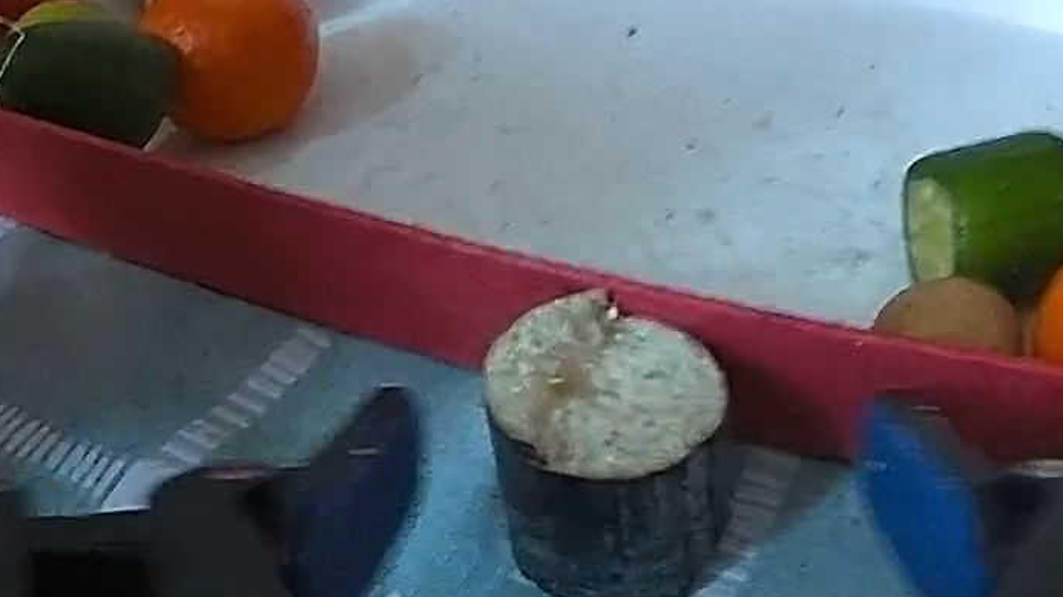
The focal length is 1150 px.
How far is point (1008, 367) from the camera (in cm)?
15.9
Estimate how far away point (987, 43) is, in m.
0.311
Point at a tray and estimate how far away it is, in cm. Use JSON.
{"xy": [666, 82], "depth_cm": 29.0}
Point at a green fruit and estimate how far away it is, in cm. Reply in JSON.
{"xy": [95, 75], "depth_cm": 21.9}
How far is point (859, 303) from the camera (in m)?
0.221
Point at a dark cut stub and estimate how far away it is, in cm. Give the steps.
Position in the image: (606, 407)
Edges: (494, 453), (716, 450)
Apparent span = √((716 - 494)² + (453 - 450)²) = 222 px
Physical span ≈ 3.0 cm
Depth = focal length · physical span / apparent span = 1150 · 3.0 / 222 = 15.5 cm
